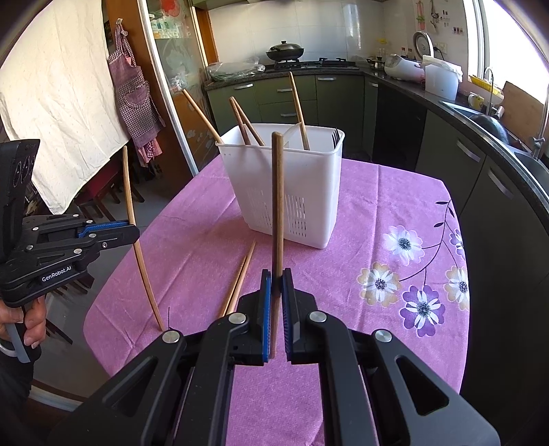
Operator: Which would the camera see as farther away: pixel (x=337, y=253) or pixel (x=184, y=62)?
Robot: pixel (x=184, y=62)
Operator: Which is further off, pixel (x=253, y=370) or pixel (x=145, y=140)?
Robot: pixel (x=145, y=140)
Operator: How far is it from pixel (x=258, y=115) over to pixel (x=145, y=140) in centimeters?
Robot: 92.8
